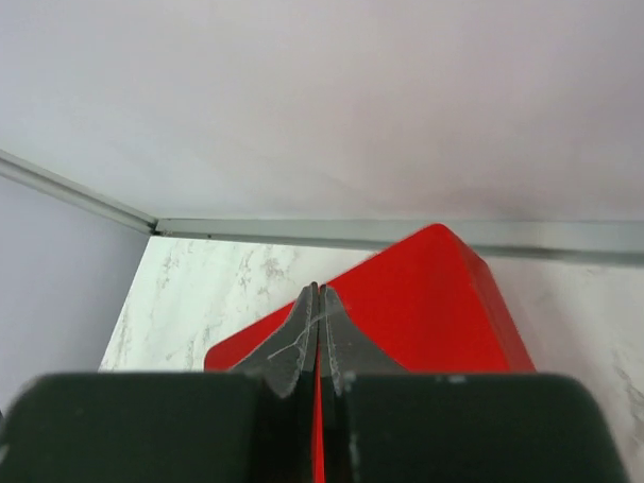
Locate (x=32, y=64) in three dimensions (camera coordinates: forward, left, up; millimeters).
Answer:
(288, 202, 124)

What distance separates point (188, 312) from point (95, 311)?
25.4 cm

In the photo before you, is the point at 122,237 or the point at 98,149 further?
the point at 122,237

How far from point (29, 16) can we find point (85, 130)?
171 millimetres

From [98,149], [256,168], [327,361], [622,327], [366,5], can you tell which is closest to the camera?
[327,361]

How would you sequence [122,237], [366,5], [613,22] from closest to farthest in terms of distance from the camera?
[613,22]
[366,5]
[122,237]

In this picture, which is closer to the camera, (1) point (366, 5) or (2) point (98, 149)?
(1) point (366, 5)

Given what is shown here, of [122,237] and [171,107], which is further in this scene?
[122,237]

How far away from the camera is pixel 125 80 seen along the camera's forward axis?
0.274m

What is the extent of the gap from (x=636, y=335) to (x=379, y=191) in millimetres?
193

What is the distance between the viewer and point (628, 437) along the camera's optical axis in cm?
22.5

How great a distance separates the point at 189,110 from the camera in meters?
0.291

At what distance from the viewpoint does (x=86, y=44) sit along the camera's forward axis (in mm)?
244

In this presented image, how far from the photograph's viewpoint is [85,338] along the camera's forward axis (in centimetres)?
67.5

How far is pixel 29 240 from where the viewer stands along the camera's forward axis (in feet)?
2.020

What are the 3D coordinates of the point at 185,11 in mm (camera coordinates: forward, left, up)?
(193, 64, 108)

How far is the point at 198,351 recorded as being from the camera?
1.615 feet

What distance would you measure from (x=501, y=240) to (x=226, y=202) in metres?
0.308

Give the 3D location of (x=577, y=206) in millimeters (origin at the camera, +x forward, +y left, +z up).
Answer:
(274, -171, 23)

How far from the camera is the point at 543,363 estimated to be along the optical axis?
10.34 inches

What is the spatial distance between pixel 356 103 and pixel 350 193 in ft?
0.443

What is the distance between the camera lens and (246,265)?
0.495 metres
